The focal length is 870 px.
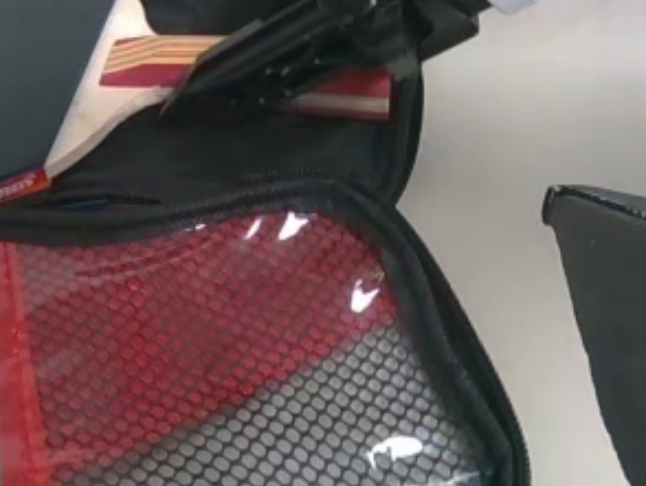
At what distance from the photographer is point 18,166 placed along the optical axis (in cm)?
27.9

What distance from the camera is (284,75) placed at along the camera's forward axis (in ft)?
0.876

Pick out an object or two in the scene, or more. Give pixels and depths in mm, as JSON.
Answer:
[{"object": "floppy open case", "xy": [218, 377], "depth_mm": 227}]

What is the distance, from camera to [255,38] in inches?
9.99

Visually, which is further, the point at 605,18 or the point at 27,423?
the point at 605,18

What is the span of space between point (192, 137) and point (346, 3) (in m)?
0.075

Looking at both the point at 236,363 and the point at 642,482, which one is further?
the point at 236,363

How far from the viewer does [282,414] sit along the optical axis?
0.719 ft

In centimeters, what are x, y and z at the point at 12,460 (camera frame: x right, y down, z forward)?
(-7.6, 5.3, 21.2)

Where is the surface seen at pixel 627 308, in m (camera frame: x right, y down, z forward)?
(0.030, 0.006, 0.094)

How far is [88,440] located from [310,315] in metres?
0.066

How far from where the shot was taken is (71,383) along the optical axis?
22.4 centimetres

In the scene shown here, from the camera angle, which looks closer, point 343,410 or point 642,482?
point 642,482

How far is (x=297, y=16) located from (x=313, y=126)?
1.80 inches

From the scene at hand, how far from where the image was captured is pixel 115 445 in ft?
0.698

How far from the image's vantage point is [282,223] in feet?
0.836

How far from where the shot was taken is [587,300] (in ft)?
0.340

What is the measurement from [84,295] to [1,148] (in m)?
0.077
